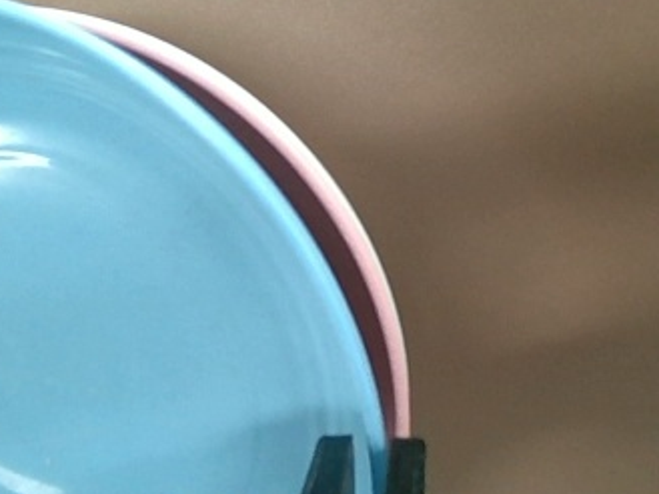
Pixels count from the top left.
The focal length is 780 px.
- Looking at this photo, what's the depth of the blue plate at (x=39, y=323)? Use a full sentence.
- Along the camera's viewing axis, the blue plate at (x=39, y=323) is 18.6 centimetres out.
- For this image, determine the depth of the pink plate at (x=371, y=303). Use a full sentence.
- Judging by eye, the pink plate at (x=371, y=303) is 17.7 centimetres from the camera.
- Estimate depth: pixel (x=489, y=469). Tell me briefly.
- In camera coordinates, pixel (x=489, y=469) has a depth of 22.8 centimetres.
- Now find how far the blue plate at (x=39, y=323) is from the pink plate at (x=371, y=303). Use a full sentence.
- The estimated distance from the blue plate at (x=39, y=323) to the pink plate at (x=371, y=303) is 7.6 centimetres.
